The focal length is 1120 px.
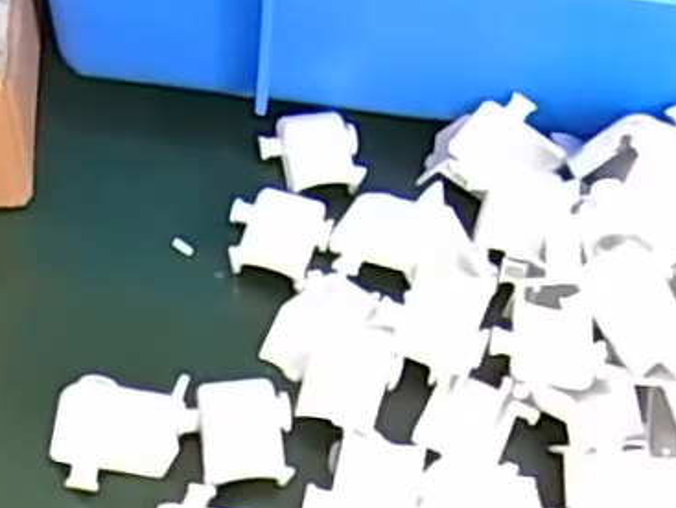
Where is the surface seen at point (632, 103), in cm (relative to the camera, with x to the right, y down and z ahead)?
(8.7, -4.4, 33.4)

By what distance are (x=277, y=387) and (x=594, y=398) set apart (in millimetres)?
82

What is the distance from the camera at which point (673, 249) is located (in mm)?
303

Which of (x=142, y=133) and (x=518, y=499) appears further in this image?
(x=142, y=133)

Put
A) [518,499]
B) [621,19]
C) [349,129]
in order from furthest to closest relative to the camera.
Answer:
[349,129], [621,19], [518,499]

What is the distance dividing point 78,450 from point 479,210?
0.134 metres

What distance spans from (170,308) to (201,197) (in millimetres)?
41

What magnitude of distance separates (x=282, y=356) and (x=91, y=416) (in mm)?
53

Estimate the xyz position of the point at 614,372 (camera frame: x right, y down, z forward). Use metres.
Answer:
(0.072, 0.031, 0.295)

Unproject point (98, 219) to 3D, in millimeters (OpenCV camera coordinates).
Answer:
(-71, -10, 328)

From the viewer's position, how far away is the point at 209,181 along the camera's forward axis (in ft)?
1.116

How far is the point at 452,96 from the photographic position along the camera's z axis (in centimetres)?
34.4

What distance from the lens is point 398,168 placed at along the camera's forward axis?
0.347 meters

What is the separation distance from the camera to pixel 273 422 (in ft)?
0.946

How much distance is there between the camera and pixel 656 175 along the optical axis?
1.007ft

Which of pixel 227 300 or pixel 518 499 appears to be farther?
pixel 227 300

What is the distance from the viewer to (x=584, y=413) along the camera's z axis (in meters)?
0.289

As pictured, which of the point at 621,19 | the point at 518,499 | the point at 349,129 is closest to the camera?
the point at 518,499

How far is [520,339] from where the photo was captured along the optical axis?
0.300 meters

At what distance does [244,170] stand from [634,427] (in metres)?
0.137

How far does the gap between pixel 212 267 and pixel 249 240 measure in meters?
0.014

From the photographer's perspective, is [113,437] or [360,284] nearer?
[113,437]

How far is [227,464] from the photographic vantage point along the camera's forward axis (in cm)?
28.0
